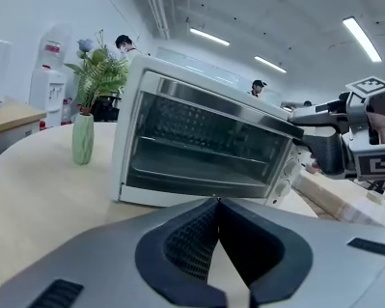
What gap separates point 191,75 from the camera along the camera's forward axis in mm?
194

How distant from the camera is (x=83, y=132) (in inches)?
12.92

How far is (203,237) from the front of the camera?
94mm

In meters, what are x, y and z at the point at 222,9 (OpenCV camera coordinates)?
(0.709, -4.208, 2.970)

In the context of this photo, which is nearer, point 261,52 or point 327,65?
point 327,65

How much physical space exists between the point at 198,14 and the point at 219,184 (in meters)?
5.575

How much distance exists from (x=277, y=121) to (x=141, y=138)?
24.2cm

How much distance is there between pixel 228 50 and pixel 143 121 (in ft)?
19.439

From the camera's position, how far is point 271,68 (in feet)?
15.650

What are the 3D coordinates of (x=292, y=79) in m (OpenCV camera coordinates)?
(4.235, -3.103, 4.784)

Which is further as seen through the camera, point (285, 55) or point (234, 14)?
point (285, 55)

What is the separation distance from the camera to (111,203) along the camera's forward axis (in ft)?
0.984

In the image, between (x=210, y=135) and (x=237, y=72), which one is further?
(x=237, y=72)

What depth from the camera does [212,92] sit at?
20.7 centimetres

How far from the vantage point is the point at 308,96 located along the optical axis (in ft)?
13.764

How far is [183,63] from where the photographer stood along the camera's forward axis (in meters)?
4.709

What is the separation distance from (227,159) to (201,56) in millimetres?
5608
